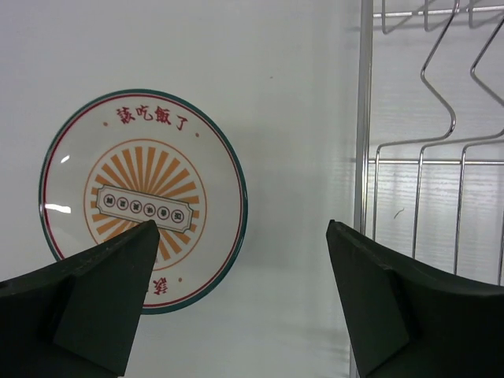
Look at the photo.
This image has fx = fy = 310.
[INFO] can see the sunburst plate: yes
